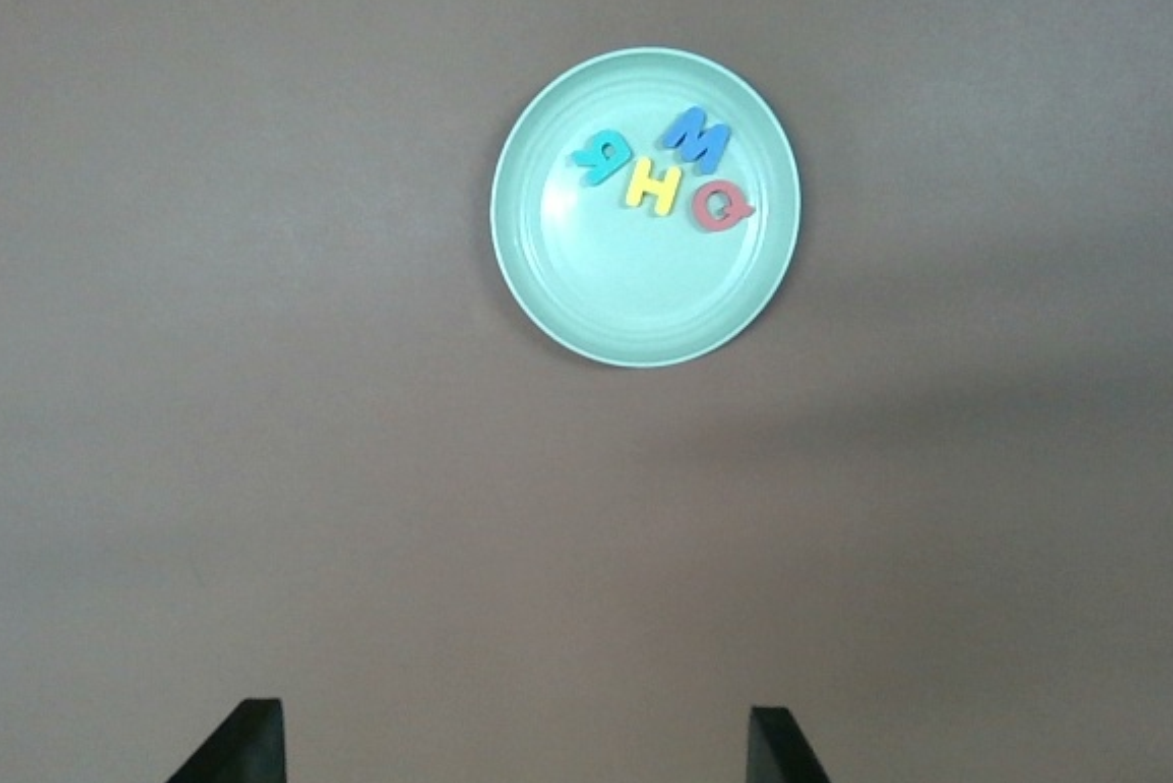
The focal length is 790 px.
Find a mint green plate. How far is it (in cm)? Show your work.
Pixel: (639, 287)
Opposite edges: (644, 49), (644, 365)
Span in pixels = 365 - 49 = 316 px
Actual span: about 19.8 cm
Distance from the camera = focal length * actual span / span in pixels = 790 * 19.8 / 316 = 49.5 cm
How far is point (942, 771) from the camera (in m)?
0.629
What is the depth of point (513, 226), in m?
0.526
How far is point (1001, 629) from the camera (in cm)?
59.7
